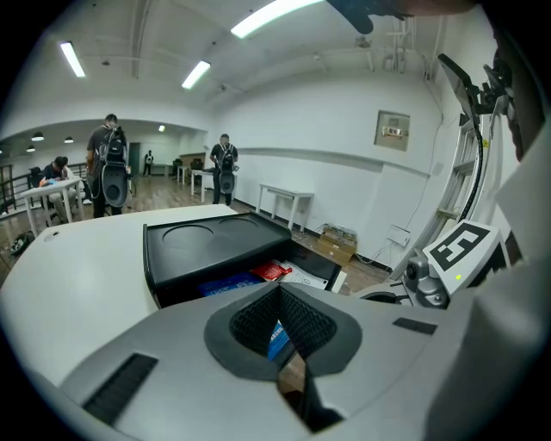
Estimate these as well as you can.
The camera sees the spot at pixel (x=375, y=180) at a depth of 1582 mm.
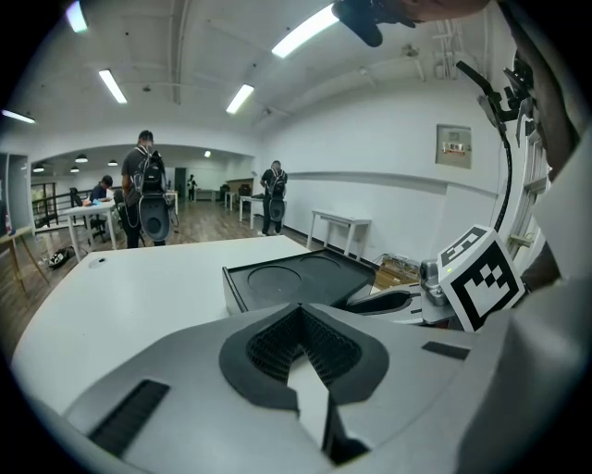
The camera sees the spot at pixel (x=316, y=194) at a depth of 2804 mm.
